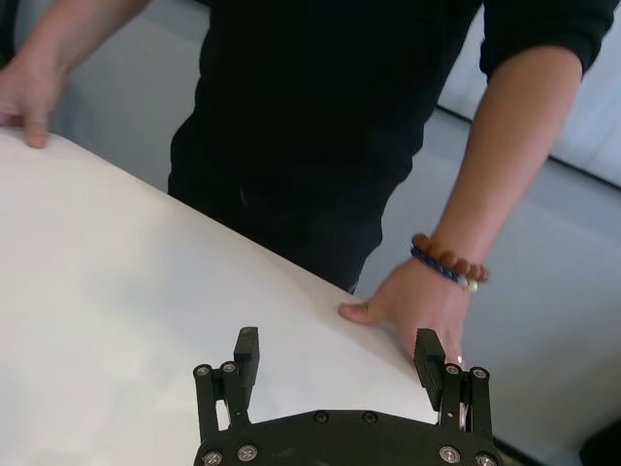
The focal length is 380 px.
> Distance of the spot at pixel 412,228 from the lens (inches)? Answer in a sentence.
The spot at pixel 412,228 sits 50.7 inches from the camera.
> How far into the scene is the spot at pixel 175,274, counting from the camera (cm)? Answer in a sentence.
In this image, the depth of the spot at pixel 175,274 is roughly 35.5 centimetres.
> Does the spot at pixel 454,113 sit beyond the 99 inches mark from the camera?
No
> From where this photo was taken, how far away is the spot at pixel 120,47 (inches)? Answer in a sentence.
The spot at pixel 120,47 is at a depth of 55.1 inches.
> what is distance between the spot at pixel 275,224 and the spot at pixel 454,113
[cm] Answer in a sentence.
The real-world distance between the spot at pixel 275,224 and the spot at pixel 454,113 is approximately 80.6 centimetres.
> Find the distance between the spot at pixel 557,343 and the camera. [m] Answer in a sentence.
The depth of the spot at pixel 557,343 is 1.245 metres.
